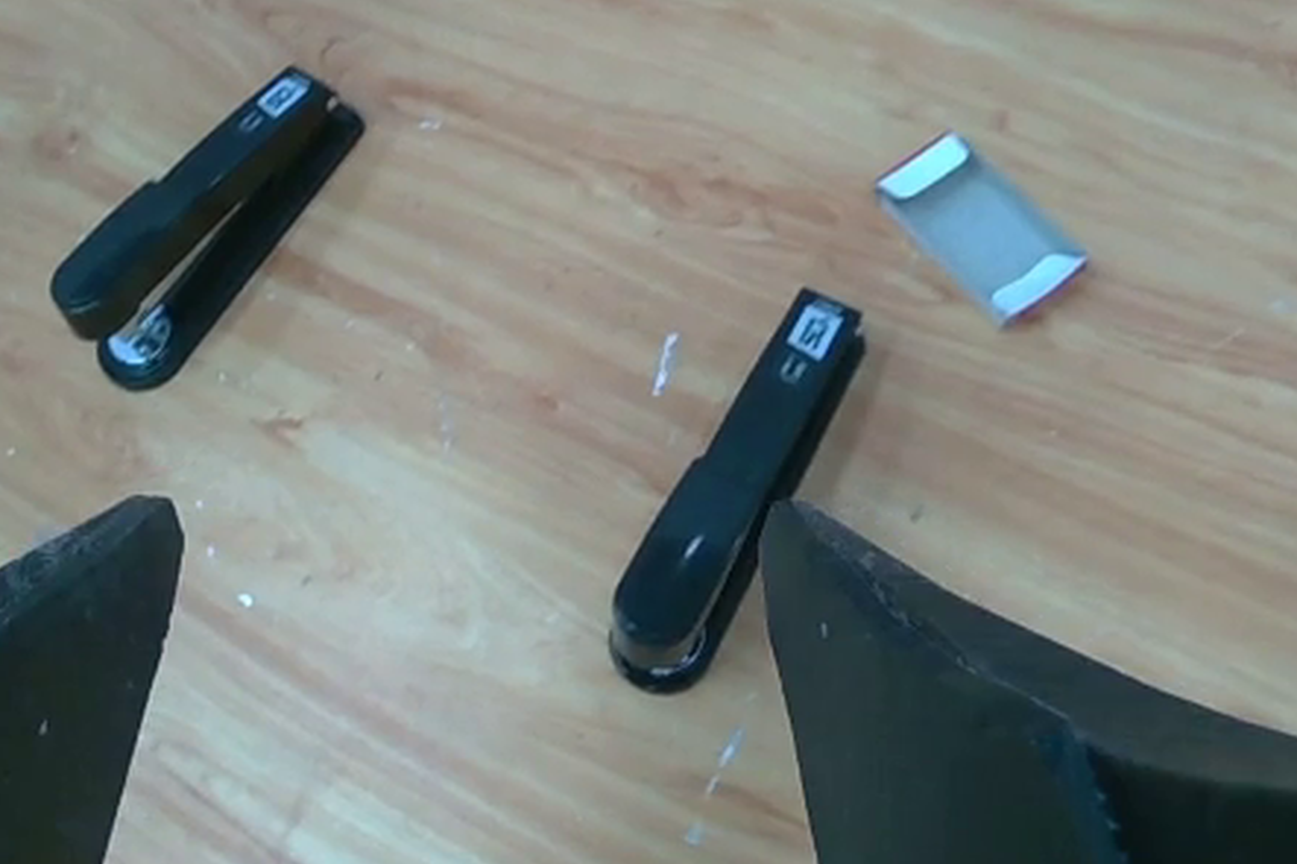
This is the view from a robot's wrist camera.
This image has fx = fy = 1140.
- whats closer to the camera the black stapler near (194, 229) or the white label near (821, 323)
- That would be the white label.
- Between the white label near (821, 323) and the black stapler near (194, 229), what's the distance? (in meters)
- The distance is about 0.247 meters.
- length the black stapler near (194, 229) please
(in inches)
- My estimate is 5.7 inches.
